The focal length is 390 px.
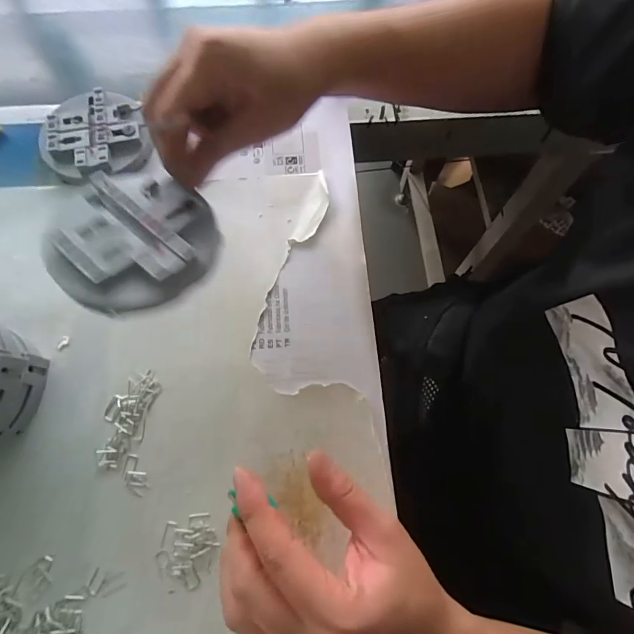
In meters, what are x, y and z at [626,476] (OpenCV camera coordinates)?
(0.174, 0.090, 0.222)

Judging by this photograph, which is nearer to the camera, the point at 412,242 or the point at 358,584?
the point at 358,584

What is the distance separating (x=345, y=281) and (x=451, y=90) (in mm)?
176

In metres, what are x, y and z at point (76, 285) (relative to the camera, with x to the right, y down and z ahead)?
(-0.136, -0.018, 0.222)

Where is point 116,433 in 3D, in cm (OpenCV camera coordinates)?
(-15.4, 8.9, 30.3)

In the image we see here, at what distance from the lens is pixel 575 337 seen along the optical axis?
26.0 cm

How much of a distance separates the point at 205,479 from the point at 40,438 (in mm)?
131

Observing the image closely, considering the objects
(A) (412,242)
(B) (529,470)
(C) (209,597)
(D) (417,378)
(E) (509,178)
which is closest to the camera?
(C) (209,597)

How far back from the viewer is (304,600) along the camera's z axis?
19.2 cm

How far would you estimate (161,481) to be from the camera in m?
0.292

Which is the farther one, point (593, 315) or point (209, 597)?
point (209, 597)

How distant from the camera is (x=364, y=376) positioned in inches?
12.56

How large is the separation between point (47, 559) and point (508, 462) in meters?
0.362

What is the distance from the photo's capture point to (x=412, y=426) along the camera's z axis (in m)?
0.375

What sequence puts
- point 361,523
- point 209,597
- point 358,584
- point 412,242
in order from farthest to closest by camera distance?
point 412,242, point 209,597, point 361,523, point 358,584

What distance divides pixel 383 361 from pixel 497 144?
286 mm

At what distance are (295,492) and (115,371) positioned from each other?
173 mm

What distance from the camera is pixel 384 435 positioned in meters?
0.303

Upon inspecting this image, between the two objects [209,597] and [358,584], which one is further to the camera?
[209,597]

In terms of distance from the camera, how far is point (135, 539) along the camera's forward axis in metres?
0.278

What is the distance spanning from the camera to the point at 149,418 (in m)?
0.307

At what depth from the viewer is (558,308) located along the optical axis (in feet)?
0.872

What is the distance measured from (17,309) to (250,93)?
0.857 feet
